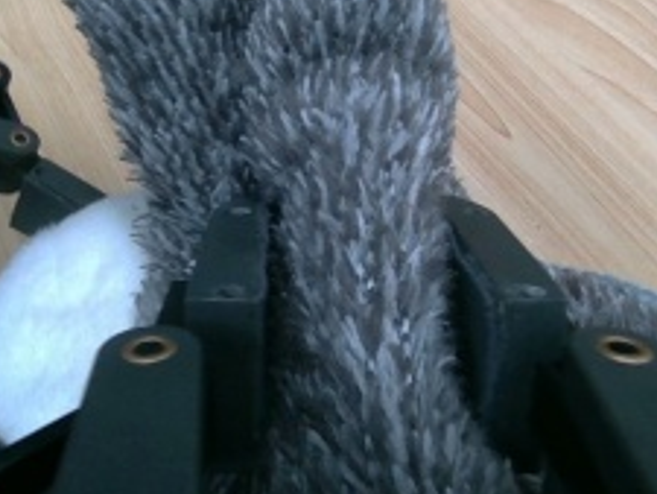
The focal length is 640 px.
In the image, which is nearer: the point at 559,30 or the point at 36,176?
the point at 36,176

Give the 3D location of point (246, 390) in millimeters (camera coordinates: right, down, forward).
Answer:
(-9, 16, 74)

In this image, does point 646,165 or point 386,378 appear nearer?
point 386,378

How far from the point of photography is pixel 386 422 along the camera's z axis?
0.076m

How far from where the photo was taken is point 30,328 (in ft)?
0.416

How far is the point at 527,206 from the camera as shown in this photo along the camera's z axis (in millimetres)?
236

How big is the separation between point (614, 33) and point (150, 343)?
10.34 inches

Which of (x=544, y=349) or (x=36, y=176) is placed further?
(x=36, y=176)

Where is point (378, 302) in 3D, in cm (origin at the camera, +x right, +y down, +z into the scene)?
(0.6, 0.7, 8.0)

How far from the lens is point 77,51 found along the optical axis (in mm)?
275

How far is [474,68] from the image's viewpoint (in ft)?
0.861

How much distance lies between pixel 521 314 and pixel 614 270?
0.169 meters

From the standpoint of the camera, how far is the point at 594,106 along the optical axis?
25.3 cm

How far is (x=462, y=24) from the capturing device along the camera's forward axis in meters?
0.272

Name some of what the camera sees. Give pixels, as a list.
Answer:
- grey fluffy cloth (293, 36)

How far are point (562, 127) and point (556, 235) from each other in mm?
47

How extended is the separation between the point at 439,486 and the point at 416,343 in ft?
0.053

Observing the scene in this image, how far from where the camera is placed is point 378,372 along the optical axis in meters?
0.077
